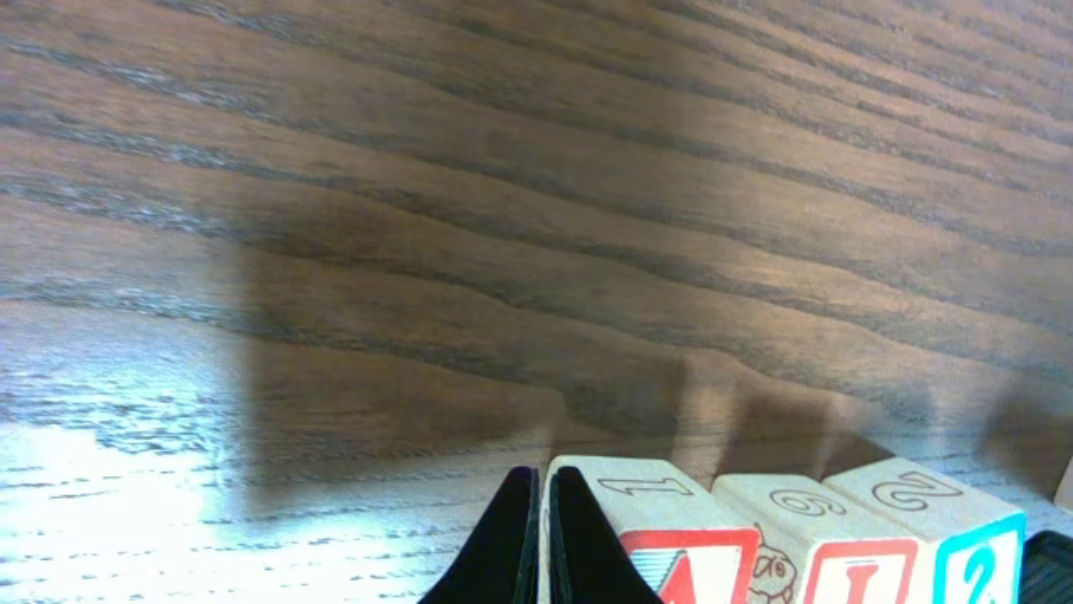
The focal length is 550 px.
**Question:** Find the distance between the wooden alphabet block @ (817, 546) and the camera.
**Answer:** 0.100 m.

